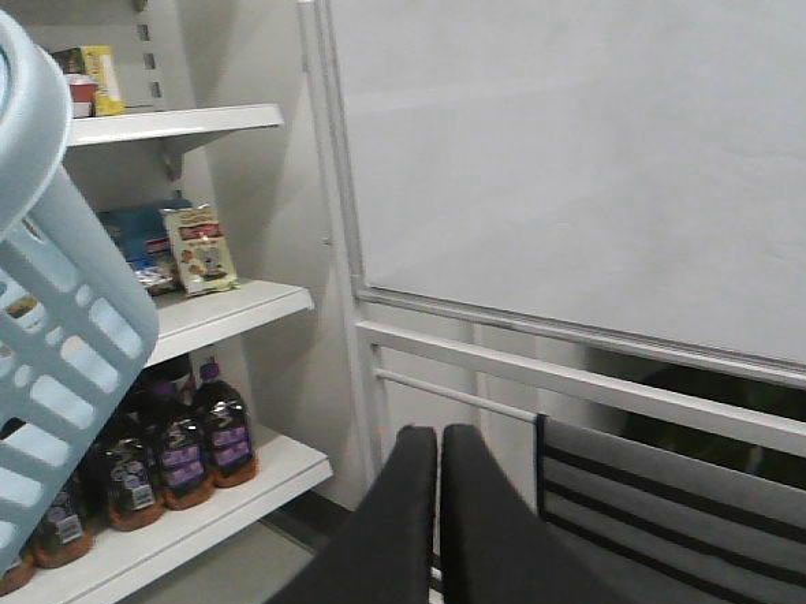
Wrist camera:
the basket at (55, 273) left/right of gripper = left
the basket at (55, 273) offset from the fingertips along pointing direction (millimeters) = 112
